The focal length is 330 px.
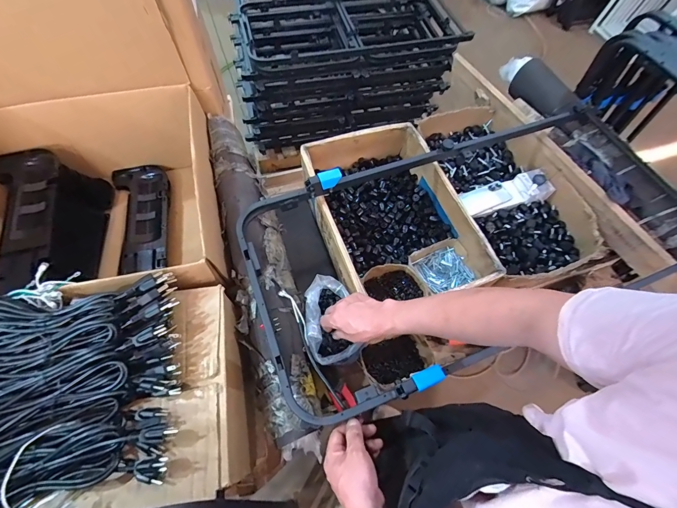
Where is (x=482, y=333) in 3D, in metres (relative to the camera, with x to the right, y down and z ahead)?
(0.212, 0.118, 0.480)

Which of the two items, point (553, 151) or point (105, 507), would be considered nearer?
point (105, 507)

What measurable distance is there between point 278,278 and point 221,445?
32.3 centimetres

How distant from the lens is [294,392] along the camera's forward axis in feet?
1.96

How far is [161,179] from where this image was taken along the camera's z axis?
100.4 cm

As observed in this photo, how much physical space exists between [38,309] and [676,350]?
829 millimetres

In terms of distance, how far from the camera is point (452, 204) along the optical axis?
2.838ft

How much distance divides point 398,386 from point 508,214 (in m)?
0.66

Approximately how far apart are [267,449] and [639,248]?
1.01m

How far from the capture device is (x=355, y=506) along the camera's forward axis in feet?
1.47

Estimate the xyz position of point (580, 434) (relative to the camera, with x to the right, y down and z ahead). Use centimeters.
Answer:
(19.5, 14.5, 26.2)

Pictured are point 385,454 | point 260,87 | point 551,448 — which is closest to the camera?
point 551,448

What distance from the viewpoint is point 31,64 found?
2.404 feet

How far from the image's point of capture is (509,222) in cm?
94.4

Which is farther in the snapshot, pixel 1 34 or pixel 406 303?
pixel 1 34

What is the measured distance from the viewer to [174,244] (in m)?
0.93

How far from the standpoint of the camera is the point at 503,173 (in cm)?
105.2

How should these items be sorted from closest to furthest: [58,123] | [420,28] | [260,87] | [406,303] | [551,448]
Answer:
[551,448]
[406,303]
[58,123]
[260,87]
[420,28]

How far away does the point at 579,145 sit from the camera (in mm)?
958

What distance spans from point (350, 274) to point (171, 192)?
25.84 inches

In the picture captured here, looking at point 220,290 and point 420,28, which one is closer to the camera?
point 220,290

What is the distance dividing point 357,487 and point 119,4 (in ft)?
3.29

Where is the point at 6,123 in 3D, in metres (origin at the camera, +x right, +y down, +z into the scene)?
(-0.839, -0.330, 0.824)
